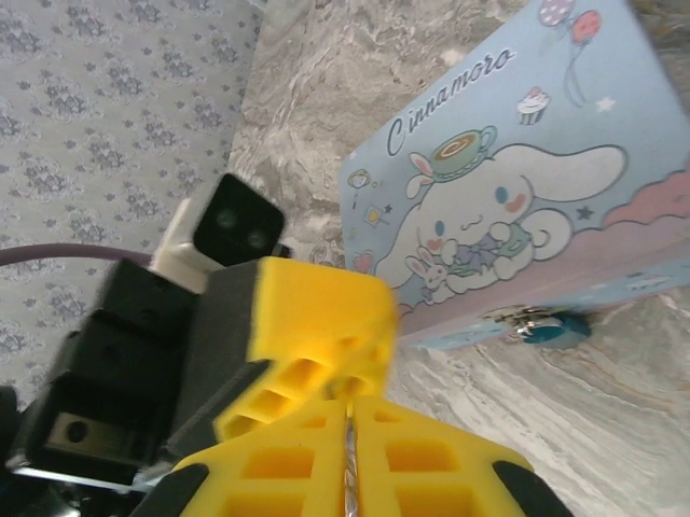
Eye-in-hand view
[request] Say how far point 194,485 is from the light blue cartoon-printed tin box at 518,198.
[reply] I get 16.1 centimeters.
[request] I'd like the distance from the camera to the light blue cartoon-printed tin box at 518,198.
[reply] Its depth is about 17.7 centimeters.
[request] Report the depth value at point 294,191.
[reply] Maybe 48.3 centimeters.
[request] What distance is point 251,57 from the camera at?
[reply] 74.7 centimeters or so.
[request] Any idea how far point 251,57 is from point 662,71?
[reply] The distance is about 72.7 centimeters.
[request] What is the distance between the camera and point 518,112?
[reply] Its depth is about 18.4 centimeters.
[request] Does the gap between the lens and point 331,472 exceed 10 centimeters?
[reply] Nope
